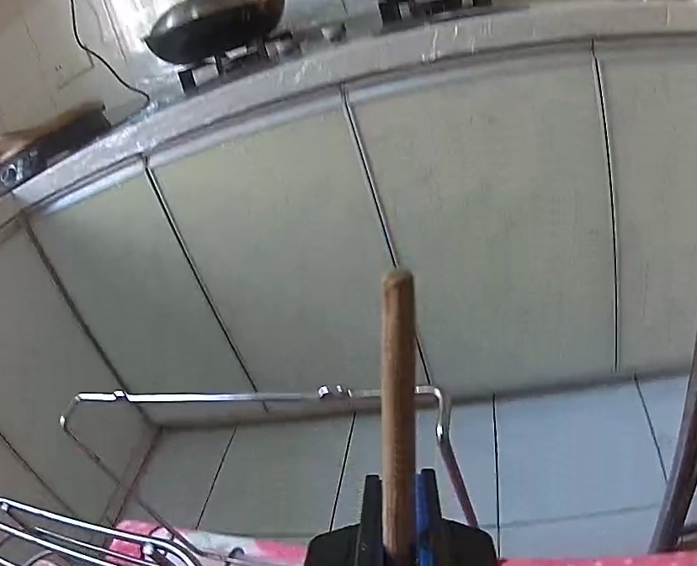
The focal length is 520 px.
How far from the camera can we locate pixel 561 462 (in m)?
0.912

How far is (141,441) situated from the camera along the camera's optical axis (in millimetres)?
1285

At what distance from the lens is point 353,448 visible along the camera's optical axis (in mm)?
1113

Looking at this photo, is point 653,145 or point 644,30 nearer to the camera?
point 644,30

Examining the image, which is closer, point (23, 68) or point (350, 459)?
point (350, 459)

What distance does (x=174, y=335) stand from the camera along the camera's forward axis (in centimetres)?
112.7

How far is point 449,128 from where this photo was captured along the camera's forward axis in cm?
78.6

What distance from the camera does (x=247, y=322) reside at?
1.068 m

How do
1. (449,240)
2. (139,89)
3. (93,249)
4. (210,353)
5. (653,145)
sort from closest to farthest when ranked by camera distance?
1. (653,145)
2. (449,240)
3. (93,249)
4. (210,353)
5. (139,89)

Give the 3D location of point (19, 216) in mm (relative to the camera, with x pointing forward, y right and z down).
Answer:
(1001, -746, -175)

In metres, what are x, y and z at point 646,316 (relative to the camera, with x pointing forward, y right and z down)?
(0.887, 0.575, 0.051)

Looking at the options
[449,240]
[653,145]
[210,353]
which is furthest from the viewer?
[210,353]

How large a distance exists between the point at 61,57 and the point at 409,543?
177.3 cm

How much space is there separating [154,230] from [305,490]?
0.628 metres

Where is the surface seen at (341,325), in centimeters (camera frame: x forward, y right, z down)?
(103.3, -1.4, 8.4)

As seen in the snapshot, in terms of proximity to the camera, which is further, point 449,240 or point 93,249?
point 93,249

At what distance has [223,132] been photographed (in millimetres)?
853

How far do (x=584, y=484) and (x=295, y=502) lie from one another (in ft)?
1.963

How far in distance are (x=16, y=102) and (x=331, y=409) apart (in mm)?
1503

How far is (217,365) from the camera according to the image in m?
1.154

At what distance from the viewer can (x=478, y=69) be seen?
726 millimetres

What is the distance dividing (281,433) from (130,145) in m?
0.751

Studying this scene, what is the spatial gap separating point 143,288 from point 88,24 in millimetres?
918
